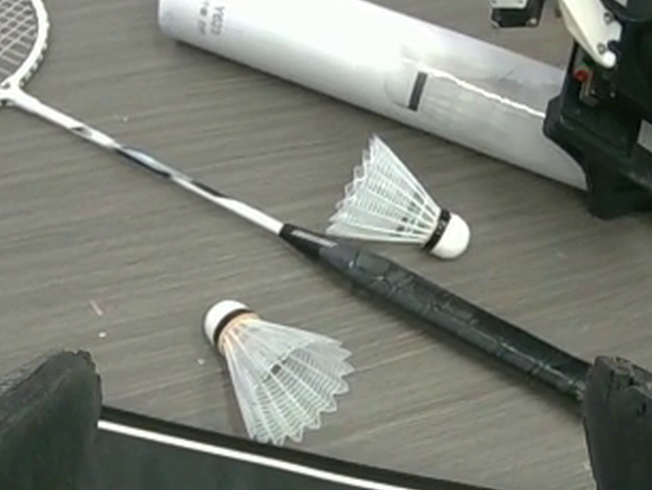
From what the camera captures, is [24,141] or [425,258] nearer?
[425,258]

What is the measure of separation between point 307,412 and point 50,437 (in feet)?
0.990

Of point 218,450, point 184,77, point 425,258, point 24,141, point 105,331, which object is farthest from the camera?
point 184,77

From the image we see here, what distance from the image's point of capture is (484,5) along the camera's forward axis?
25.26 inches

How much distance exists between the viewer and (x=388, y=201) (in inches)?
18.38

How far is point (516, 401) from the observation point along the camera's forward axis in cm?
44.2

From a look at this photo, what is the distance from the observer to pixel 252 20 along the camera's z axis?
0.534 m

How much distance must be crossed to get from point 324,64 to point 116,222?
0.530ft

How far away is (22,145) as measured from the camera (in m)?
0.527

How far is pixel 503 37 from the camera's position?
62.0 centimetres

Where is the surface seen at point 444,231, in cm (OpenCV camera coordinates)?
(6.8, -0.8, 47.9)

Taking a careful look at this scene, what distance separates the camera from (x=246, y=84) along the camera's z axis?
57.3cm

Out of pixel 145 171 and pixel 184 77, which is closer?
pixel 145 171

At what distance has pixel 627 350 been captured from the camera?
465mm

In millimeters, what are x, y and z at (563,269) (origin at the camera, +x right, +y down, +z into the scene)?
(142, 15, 496)

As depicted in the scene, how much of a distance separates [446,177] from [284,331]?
0.174 meters

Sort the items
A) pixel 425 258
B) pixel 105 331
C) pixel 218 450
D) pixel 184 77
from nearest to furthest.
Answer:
pixel 218 450 < pixel 105 331 < pixel 425 258 < pixel 184 77

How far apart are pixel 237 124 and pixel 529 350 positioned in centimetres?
24.1

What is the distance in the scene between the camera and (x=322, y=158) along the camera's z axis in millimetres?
537

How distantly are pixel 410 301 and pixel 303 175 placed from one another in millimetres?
120

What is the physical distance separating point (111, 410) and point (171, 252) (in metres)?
0.113

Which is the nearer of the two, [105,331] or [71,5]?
[105,331]

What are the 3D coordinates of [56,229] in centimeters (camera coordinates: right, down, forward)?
(-15.6, -0.9, 49.2)
